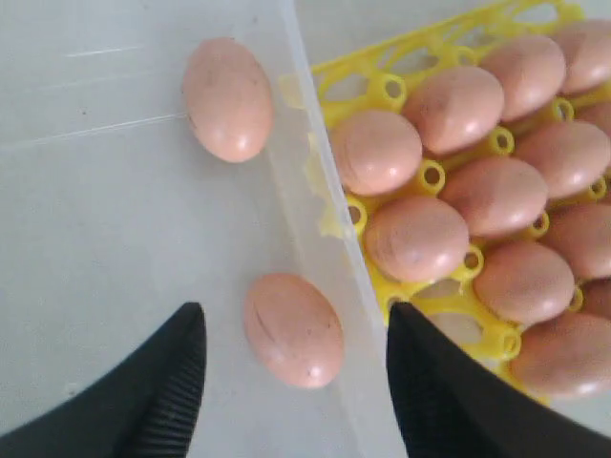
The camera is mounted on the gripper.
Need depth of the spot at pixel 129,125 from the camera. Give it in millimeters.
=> 237 millimeters
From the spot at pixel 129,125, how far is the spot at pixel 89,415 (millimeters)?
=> 190 millimeters
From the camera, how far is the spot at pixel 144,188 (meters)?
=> 0.237 meters
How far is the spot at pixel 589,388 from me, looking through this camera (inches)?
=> 9.2 inches
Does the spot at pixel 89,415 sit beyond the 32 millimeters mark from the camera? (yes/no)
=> yes
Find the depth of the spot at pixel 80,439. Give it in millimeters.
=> 65 millimeters
